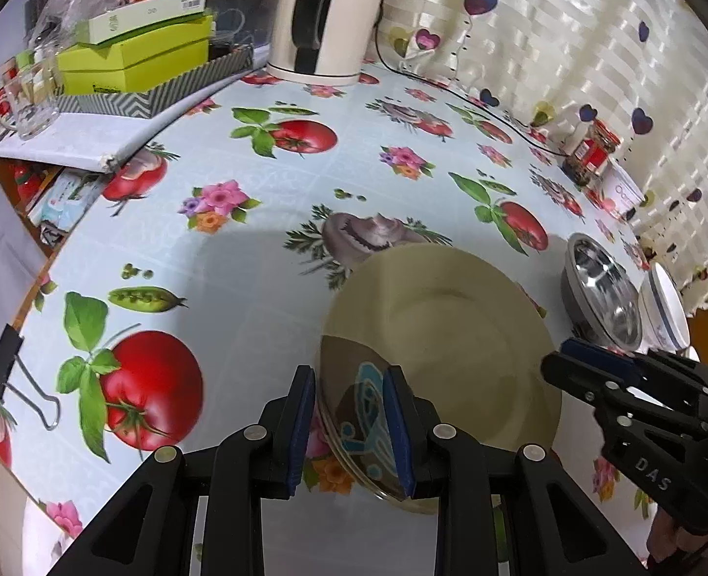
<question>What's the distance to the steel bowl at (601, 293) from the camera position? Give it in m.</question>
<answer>0.247 m</answer>
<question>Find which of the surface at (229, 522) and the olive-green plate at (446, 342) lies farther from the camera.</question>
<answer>the olive-green plate at (446, 342)</answer>
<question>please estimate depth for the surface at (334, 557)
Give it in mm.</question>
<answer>103 mm</answer>
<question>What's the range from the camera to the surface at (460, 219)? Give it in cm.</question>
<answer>25.0 cm</answer>
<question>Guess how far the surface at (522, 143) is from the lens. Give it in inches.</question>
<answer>17.3 in</answer>
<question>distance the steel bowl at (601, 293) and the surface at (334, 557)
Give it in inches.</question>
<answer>13.4 in</answer>
